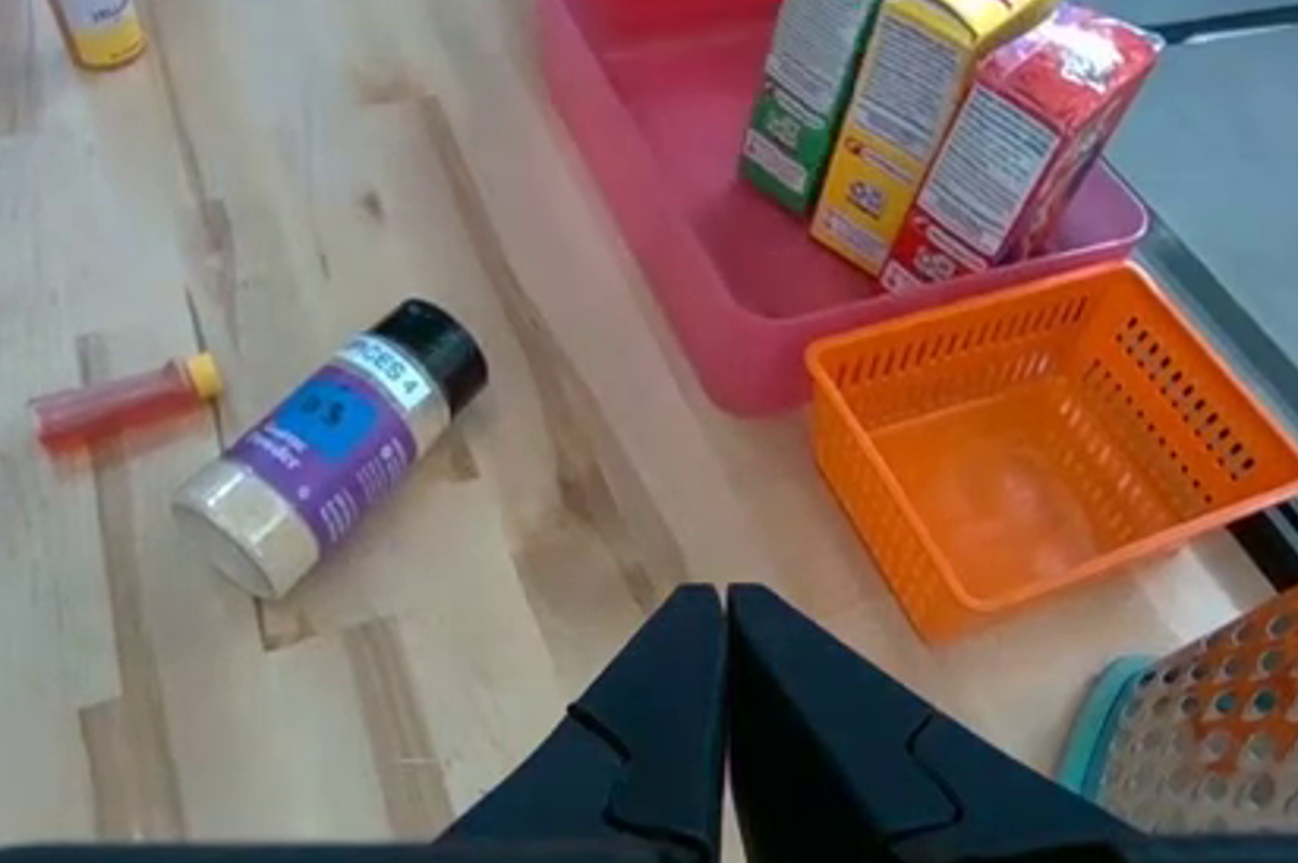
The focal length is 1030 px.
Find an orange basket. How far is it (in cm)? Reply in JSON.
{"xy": [1041, 433], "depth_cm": 42.4}
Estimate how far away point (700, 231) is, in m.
0.47
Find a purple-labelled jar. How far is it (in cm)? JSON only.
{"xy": [269, 505], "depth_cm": 31.7}
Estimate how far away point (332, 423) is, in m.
0.33
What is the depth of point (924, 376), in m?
0.40
